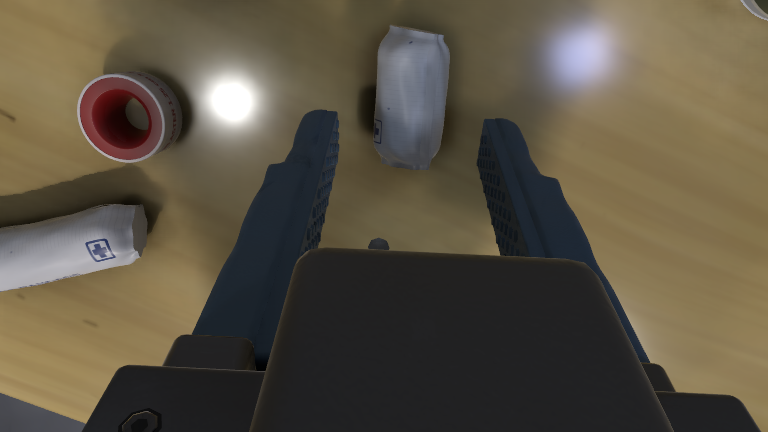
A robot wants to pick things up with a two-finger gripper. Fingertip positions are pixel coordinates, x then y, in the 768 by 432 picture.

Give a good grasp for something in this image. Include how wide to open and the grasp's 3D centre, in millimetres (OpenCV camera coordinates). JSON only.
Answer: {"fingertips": [[108, 44], [166, 178]], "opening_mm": 55, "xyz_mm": [-98, -41, 199]}

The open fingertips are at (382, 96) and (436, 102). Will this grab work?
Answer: No

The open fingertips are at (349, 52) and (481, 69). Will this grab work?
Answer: Yes

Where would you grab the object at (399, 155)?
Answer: [[347, 92], [471, 106]]

